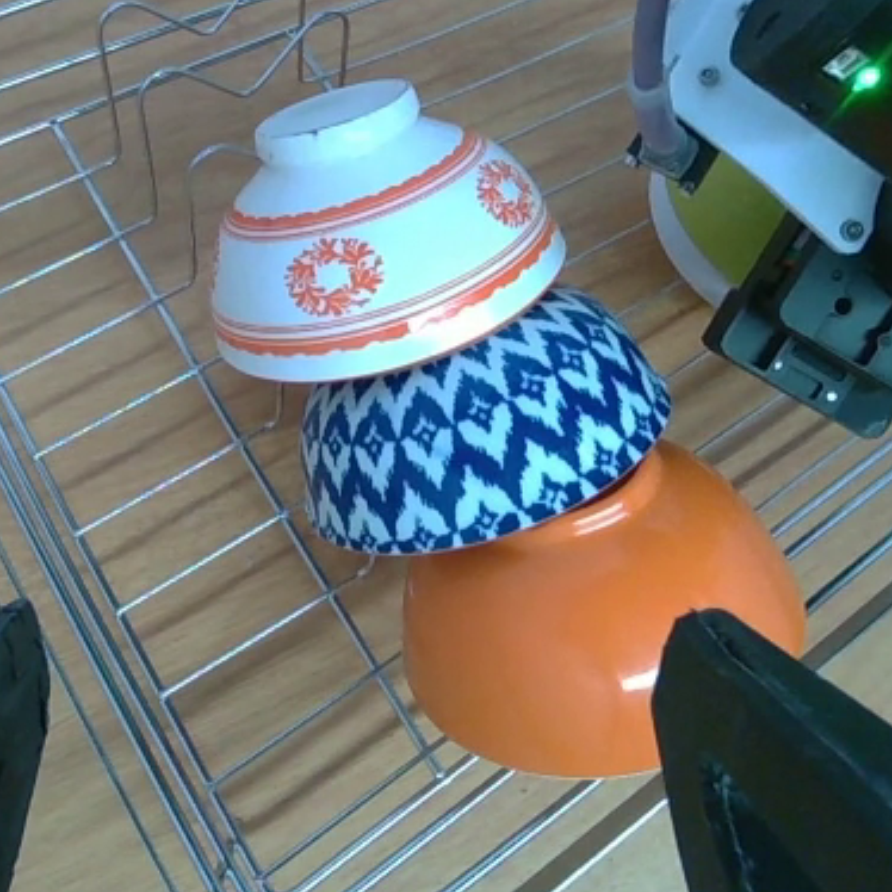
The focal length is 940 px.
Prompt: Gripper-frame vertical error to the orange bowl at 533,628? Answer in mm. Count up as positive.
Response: -96

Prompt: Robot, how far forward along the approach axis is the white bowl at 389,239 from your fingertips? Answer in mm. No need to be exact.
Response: 154

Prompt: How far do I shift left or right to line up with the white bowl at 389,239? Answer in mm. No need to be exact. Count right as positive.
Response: +9

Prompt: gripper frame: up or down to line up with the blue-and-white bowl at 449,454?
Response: down

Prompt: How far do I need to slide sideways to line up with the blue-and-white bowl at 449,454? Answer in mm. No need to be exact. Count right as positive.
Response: +25

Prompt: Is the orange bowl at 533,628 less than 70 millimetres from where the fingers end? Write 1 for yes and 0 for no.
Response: 0

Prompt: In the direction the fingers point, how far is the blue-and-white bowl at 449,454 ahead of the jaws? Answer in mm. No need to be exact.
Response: 131

